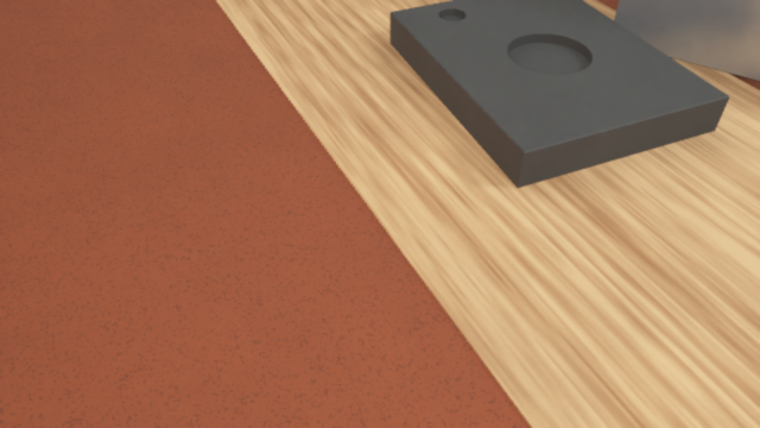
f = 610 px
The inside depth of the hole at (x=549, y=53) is 0.005 m.
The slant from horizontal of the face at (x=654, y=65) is 0 degrees.
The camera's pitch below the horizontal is 43 degrees.
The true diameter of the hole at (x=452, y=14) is 0.015 m.
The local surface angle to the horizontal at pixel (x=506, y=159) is 90 degrees.
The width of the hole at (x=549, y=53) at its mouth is 0.041 m.
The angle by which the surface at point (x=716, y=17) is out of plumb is 0 degrees.
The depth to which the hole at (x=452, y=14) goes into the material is 0.004 m.
